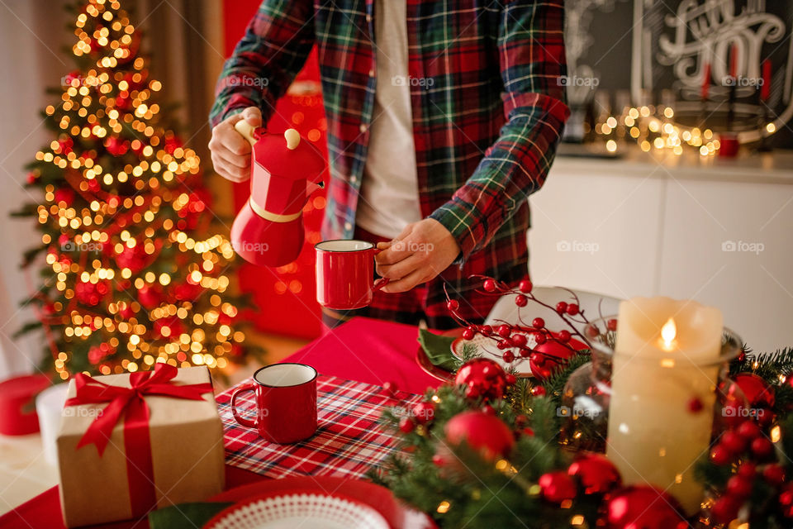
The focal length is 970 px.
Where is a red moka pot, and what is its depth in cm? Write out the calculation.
Position in the image: (276, 196)
Endpoints: (264, 265), (287, 130)
Size in the image = sqrt((287 - 264)^2 + (265 - 130)^2) = 137 px
Physical size: about 18.7 cm
Distance = focal length * physical size / size in the image = 970 * 18.7 / 137 = 132.4 cm
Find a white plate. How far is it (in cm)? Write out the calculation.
Position in the image: (496, 352)
Endpoints: (452, 342), (528, 360)
Size in the image = sqrt((528 - 452)^2 + (360 - 342)^2) = 78 px
Physical size: about 11.2 cm
Distance = focal length * physical size / size in the image = 970 * 11.2 / 78 = 139.3 cm
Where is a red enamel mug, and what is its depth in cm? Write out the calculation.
Position in the image: (282, 402)
Endpoints: (266, 439), (298, 364)
Size in the image = sqrt((298 - 266)^2 + (439 - 364)^2) = 82 px
Physical size: about 10.3 cm
Distance = focal length * physical size / size in the image = 970 * 10.3 / 82 = 121.8 cm
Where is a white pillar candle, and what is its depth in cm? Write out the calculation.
Position in the image: (664, 393)
Endpoints: (659, 486), (667, 297)
Size in the image = sqrt((667 - 659)^2 + (486 - 297)^2) = 189 px
Physical size: about 18.4 cm
Distance = focal length * physical size / size in the image = 970 * 18.4 / 189 = 94.4 cm
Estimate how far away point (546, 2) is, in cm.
165.3
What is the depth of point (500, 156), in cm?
158.0
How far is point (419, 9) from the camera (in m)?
1.747
